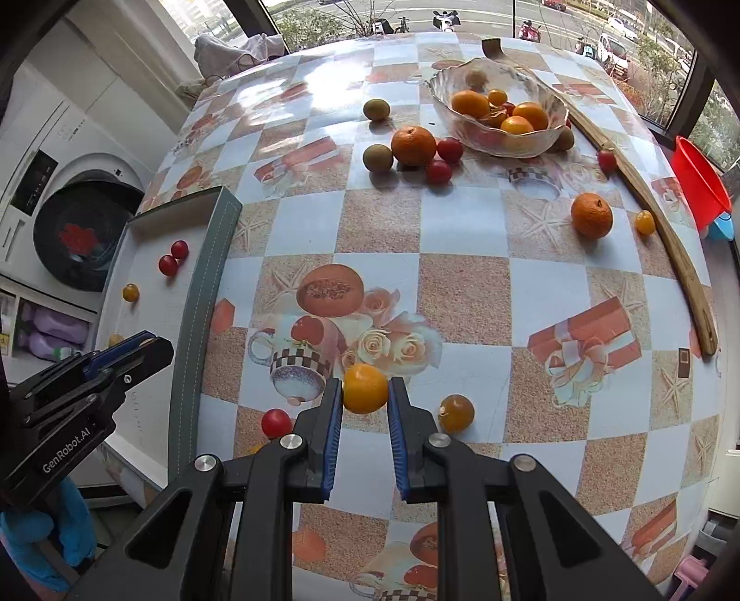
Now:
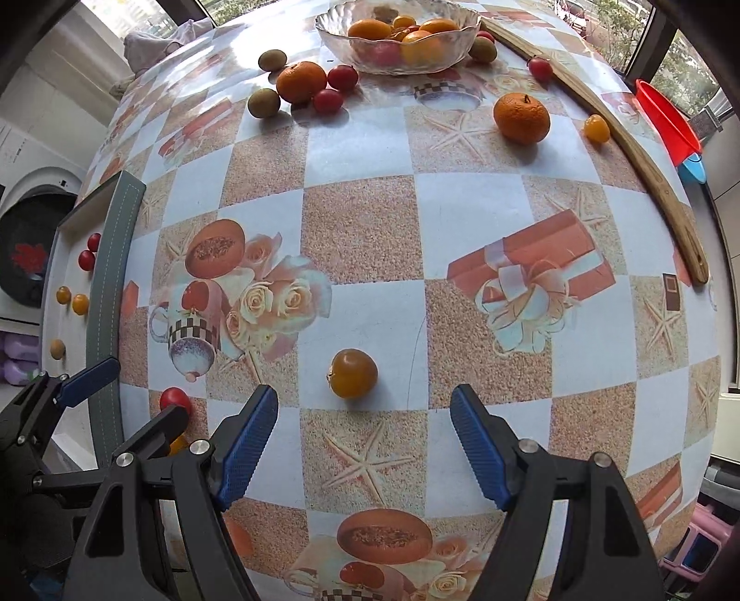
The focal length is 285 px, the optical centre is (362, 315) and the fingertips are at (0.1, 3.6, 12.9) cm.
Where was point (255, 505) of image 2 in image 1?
[340, 516]
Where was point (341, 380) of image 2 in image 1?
[450, 418]
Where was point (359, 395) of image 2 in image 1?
[459, 430]
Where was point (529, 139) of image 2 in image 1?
[595, 236]
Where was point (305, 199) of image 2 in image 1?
[421, 264]
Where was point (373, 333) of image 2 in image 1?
[471, 383]
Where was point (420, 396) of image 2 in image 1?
[497, 433]
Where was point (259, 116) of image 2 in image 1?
[372, 169]
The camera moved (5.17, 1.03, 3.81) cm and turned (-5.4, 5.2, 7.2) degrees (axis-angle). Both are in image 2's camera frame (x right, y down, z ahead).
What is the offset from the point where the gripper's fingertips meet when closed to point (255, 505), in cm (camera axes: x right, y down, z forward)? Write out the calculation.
In image 1: (340, 516)
Lens distortion: too large to triangulate
Depth by eye ≈ 13.8 cm
Right of the camera ≈ -6.6 cm
Down from the camera ≈ 11.7 cm
From the fingertips = (right, down, depth) - fingertips = (-6.6, 11.7, 13.8) - (0.1, 3.6, 12.9) = (-6.7, 8.1, 0.9) cm
If I closed now, would that point be between the fingertips? no
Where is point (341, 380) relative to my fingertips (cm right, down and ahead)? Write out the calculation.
In image 1: (450, 418)
Lens distortion: too large to triangulate
Depth by eye ≈ 12.1 cm
Right of the camera = (x - centre x) × depth / focal length = (341 - 362) × 12.1 / 285 = -0.9 cm
Down from the camera = (y - centre y) × depth / focal length = (380 - 315) × 12.1 / 285 = 2.8 cm
From the fingertips = (right, down, depth) - fingertips = (-0.9, 2.8, 12.1) - (0.1, 3.6, 12.9) = (-1.0, -0.8, -0.8) cm
If I closed now, would that point be between the fingertips? maybe
